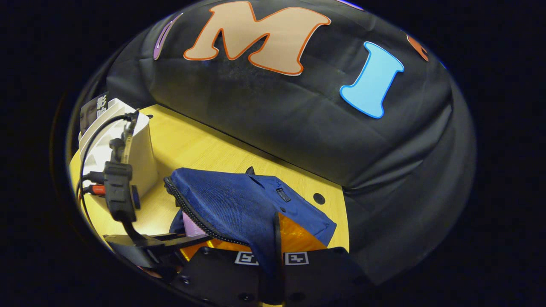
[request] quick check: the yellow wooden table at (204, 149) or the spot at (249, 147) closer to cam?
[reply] the yellow wooden table at (204, 149)
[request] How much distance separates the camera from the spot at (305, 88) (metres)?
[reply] approximately 0.318 m
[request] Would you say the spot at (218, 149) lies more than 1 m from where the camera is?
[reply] no
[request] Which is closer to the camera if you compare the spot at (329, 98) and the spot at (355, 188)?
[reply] the spot at (329, 98)
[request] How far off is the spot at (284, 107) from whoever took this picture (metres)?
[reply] approximately 0.371 m
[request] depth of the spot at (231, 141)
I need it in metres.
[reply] approximately 0.529 m
